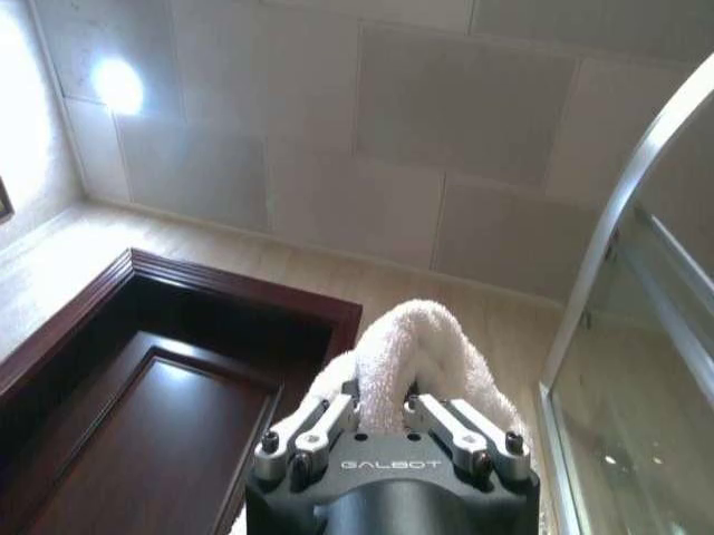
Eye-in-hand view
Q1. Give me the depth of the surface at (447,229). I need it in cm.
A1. About 121 centimetres.

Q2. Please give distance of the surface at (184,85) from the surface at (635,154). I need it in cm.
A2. About 127 centimetres.

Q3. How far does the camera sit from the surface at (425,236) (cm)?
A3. About 123 centimetres.

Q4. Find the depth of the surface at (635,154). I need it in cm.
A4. About 71 centimetres.

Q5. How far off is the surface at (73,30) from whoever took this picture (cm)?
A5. About 121 centimetres.

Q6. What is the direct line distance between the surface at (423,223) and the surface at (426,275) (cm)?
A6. About 15 centimetres.

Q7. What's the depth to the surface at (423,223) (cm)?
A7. About 122 centimetres.

